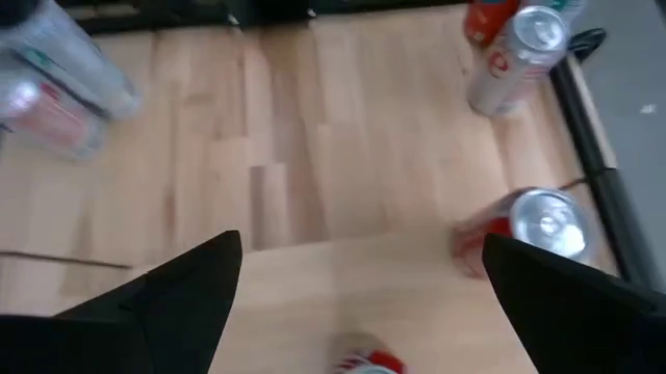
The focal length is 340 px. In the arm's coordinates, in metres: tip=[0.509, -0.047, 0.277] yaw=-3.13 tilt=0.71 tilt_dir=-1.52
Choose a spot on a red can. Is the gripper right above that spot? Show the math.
Red can: at (484, 17)
Spot straight below the gripper: (357, 289)
Error right in the image ≈ 0.168 m
Error up in the image ≈ 0.333 m
Image right, in the arm's axes = (cos(yaw), sin(yaw)) = (cos(-3.13), sin(-3.13)) = (-1.000, -0.012)
Image up, in the arm's axes = (-sin(yaw), cos(yaw)) = (0.012, -1.000)
Move = error right * image right + error up * image up = 0.168 * (-1.000, -0.012) + 0.333 * (0.012, -1.000) = (-0.164, -0.335) m
Target = tip + move = (0.509, -0.047) + (-0.164, -0.335) = (0.345, -0.382) m
Distance to move = sqrt((-0.164)^2 + (-0.335)^2) = 0.373 m
Lined up (within 0.02 m)? 0.373 >= 0.02, so no
